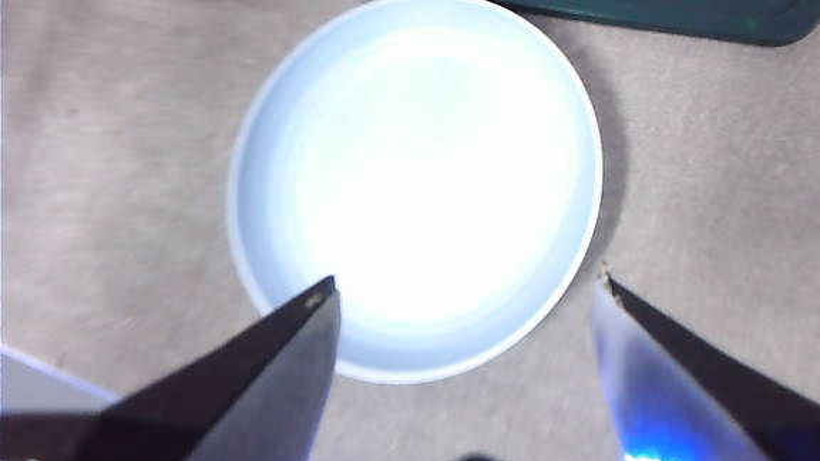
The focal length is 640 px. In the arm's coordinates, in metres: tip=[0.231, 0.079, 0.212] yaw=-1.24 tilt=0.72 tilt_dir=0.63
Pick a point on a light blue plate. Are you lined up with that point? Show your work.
Light blue plate: at (413, 179)
Going straight down, the gripper lands at: (568, 356)
Gap right in the picture ≈ -0.079 m
Gap up in the picture ≈ 0.091 m
Picture right, in the arm's axes = (cos(yaw), sin(yaw)) = (cos(-1.24), sin(-1.24)) = (0.325, -0.946)
Picture up, in the arm's axes = (-sin(yaw), cos(yaw)) = (0.946, 0.325)
Move = gap right × picture right + gap up × picture up = -0.079 × (0.325, -0.946) + 0.091 × (0.946, 0.325) = (0.060, 0.104) m
Target = tip + move = (0.231, 0.079) + (0.060, 0.104) = (0.291, 0.183) m
Length of the move = √(0.060² + 0.104²) = 0.120 m
Lined up (within 0.02 m)? 0.120 ≥ 0.02, so no
